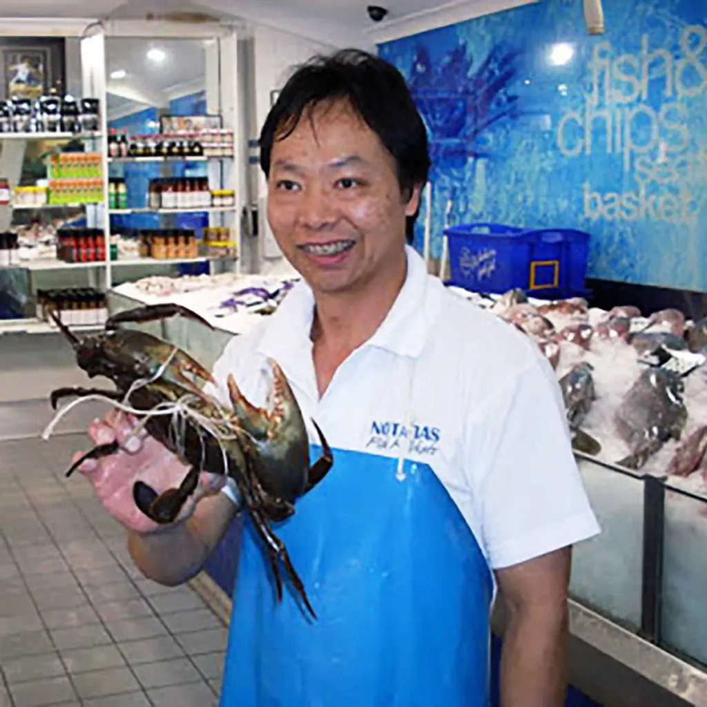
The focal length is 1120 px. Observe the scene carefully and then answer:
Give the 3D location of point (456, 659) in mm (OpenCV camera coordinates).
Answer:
(151, 452, 1650)

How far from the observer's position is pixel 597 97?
616 cm

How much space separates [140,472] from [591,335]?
2214 millimetres

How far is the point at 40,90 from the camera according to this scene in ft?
24.8

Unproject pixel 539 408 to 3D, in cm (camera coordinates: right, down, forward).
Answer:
(25, 7, 152)

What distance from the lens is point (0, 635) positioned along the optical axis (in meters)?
4.20

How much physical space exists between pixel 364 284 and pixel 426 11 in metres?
6.41

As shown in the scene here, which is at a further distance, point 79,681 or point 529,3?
point 529,3

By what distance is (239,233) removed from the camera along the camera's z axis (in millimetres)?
8211

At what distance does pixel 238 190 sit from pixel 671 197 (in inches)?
138

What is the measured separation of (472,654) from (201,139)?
6.70 m

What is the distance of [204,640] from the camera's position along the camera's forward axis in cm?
417

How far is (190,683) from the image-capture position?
381 cm

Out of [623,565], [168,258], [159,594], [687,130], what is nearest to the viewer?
[623,565]

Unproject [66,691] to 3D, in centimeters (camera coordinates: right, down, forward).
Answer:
(-96, 113, 375)

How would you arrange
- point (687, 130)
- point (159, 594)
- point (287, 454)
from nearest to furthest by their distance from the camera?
point (287, 454) < point (159, 594) < point (687, 130)

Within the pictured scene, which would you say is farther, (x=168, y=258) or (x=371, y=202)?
(x=168, y=258)

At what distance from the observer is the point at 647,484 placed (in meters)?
2.37

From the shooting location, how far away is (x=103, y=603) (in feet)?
14.8

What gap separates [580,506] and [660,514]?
891mm

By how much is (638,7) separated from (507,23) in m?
1.25

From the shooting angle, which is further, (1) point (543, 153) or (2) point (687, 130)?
(1) point (543, 153)

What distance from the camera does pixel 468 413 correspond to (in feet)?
5.07
